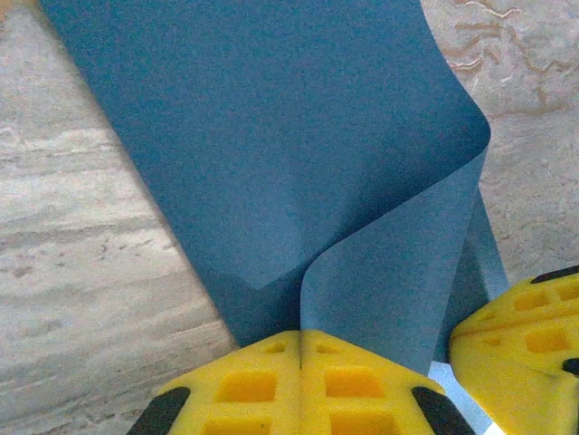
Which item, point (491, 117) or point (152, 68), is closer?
point (152, 68)

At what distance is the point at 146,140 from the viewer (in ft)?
0.25

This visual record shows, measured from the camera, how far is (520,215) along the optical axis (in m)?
0.13

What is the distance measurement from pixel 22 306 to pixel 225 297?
40mm

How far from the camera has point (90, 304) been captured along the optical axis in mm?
74

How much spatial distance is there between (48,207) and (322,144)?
0.06 m

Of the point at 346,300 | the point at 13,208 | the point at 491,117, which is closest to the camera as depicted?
the point at 13,208

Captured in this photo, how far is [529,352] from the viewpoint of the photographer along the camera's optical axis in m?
0.09

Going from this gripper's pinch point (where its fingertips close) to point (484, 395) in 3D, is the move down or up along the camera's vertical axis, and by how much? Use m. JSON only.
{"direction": "down", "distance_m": 0.019}

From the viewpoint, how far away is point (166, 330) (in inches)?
3.19

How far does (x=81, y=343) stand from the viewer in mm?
74

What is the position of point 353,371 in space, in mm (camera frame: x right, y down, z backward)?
(12, 31, -71)

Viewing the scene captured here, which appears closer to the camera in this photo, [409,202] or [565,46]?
[409,202]

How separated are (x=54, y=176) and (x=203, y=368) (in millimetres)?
48

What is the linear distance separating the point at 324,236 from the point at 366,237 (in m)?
0.01

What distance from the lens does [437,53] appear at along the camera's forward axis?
108mm

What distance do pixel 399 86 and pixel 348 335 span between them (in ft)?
0.24

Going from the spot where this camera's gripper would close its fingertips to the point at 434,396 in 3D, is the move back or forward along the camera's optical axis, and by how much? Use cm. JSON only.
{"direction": "back", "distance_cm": 3.3}

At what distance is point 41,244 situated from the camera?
0.07 metres

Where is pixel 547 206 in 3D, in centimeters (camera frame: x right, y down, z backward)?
(10.1, -0.5, -13.9)

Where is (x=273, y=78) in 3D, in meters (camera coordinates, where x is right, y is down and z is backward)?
(-0.005, -0.034, -0.086)

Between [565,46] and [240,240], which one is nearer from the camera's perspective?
[240,240]

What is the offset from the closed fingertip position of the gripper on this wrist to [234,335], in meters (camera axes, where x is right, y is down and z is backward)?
(-0.016, -0.006, 0.006)

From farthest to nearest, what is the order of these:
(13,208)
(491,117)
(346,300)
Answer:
(491,117) > (346,300) > (13,208)

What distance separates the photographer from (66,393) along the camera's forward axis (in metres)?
0.07

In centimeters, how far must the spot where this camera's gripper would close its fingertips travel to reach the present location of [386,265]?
3.4

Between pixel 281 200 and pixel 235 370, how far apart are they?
0.131ft
